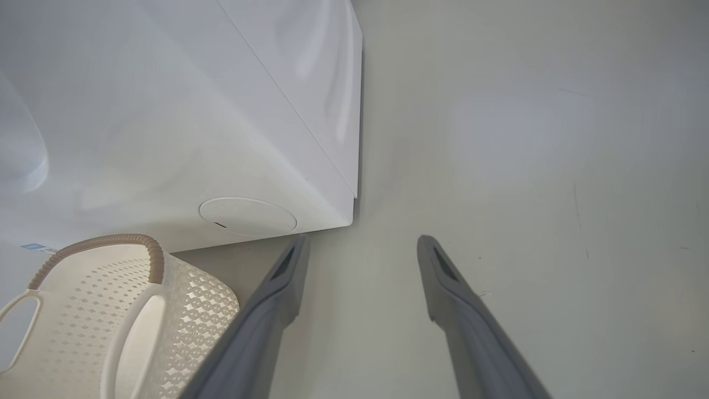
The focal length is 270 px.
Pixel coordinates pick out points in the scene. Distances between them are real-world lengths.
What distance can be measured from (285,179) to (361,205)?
14.1 centimetres

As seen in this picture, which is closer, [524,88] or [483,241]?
[483,241]

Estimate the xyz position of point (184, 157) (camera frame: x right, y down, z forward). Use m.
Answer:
(-0.136, -0.032, 0.214)

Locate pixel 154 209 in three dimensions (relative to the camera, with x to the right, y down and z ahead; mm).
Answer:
(-223, 13, 297)

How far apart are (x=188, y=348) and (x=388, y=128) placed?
36.4 centimetres

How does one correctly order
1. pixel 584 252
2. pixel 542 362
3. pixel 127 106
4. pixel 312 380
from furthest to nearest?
pixel 312 380, pixel 584 252, pixel 542 362, pixel 127 106

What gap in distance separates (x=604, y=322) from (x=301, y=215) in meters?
0.295

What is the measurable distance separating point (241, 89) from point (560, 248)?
0.305m

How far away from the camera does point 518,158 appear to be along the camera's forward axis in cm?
31.0

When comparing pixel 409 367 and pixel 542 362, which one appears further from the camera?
pixel 409 367

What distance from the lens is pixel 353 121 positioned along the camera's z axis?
15.42 inches

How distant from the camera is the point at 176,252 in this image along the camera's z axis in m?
0.441

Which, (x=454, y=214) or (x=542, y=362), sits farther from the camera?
(x=454, y=214)

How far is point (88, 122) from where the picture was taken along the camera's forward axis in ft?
0.589

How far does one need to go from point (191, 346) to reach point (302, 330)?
115mm

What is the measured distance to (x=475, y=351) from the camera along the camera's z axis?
0.062 m

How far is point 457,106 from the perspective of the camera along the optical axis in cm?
37.8

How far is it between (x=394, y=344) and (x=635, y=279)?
0.719ft

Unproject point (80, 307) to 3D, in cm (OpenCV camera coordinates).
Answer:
(-40.4, 16.1, 37.7)

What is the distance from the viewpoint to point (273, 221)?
0.323 metres

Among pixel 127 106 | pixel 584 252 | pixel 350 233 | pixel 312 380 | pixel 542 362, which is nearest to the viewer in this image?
pixel 127 106

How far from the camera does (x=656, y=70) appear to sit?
292 millimetres

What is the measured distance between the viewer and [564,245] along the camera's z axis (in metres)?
0.254
